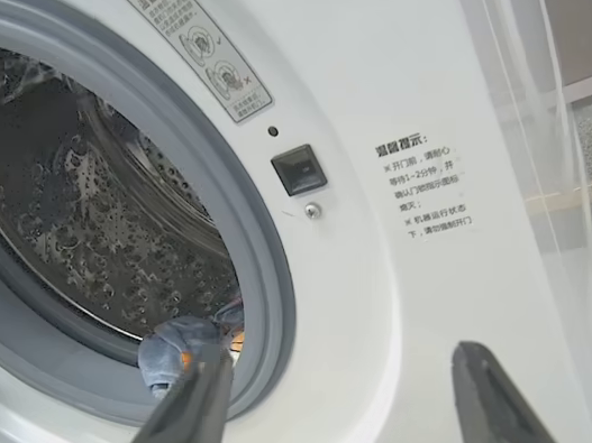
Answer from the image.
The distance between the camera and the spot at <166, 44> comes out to 268 millimeters.
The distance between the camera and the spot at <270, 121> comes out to 271 millimeters.
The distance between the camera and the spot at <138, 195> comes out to 749 millimeters.
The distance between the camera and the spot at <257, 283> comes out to 322 millimeters.
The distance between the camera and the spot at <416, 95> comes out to 221 millimeters.
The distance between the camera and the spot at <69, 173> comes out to 676 millimeters.
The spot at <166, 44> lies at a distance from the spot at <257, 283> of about 133 millimeters.
